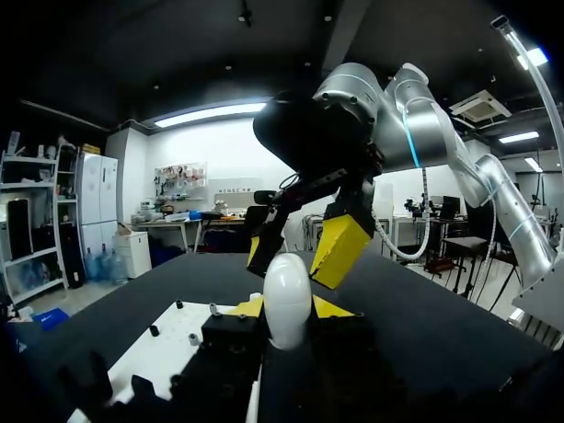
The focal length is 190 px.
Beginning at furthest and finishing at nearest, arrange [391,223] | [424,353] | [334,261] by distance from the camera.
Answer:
[391,223]
[424,353]
[334,261]

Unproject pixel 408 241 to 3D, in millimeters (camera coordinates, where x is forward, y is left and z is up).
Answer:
(2949, -2297, -511)

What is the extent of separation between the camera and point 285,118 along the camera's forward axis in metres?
0.154

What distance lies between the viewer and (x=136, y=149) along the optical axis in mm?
2834

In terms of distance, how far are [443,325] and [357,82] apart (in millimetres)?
363

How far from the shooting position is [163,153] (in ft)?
10.251

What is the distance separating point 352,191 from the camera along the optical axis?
0.120 metres

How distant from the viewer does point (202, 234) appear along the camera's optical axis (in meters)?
2.654

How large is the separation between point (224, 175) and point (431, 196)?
3.852 m

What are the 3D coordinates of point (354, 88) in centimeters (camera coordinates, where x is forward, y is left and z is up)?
(19.8, -8.9, 15.8)

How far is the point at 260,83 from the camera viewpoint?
2.726 metres

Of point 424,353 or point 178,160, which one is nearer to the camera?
point 424,353

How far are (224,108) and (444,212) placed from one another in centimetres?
356.8

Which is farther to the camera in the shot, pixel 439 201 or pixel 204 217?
pixel 439 201

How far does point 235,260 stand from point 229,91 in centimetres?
316.4

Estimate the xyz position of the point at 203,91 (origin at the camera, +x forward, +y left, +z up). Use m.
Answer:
(2.668, 1.351, 2.070)

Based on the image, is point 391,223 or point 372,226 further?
point 391,223

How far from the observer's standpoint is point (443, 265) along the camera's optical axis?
80.31 inches

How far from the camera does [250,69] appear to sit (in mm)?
2478

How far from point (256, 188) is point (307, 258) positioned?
8.487 feet

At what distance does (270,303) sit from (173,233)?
3.358 meters

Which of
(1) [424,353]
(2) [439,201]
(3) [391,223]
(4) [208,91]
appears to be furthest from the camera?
(2) [439,201]

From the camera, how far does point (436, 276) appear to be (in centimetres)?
189.2
